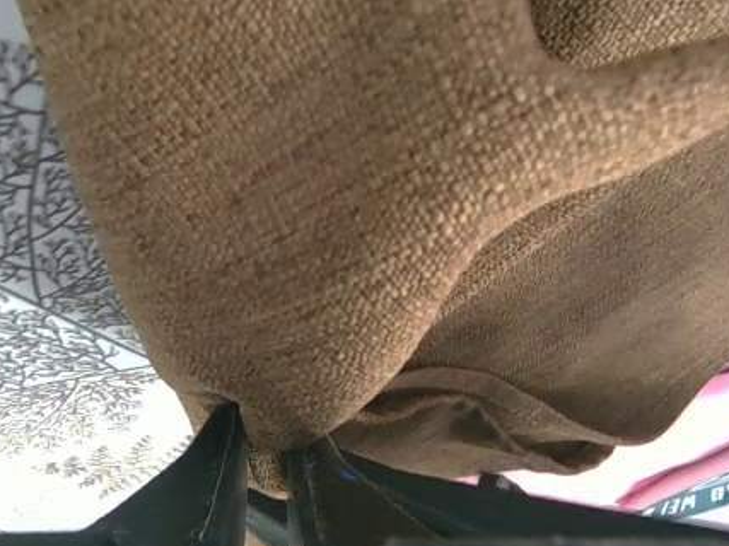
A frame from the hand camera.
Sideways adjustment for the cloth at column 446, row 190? 2.2 centimetres right
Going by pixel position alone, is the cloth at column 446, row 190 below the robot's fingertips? no
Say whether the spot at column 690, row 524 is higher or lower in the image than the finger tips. lower
